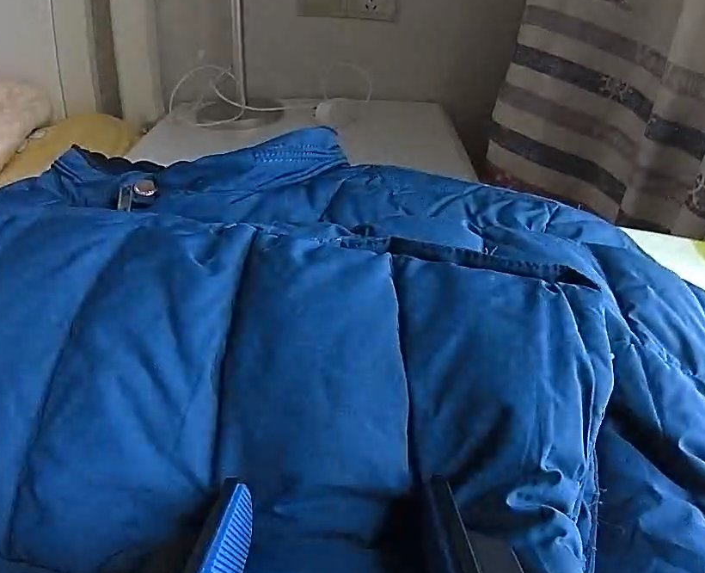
I want to know how far the surface at (x=125, y=498) is from the surface at (x=9, y=235).
Answer: 130 mm.
I want to know how far the surface at (x=622, y=486) is from the camera.
Answer: 125 mm.
How far away from the viewer does the surface at (x=625, y=58) sit?
Answer: 593 mm.
Taking 60 mm as the threshold, is the surface at (x=125, y=498) beyond it from the camera?
Answer: Yes.
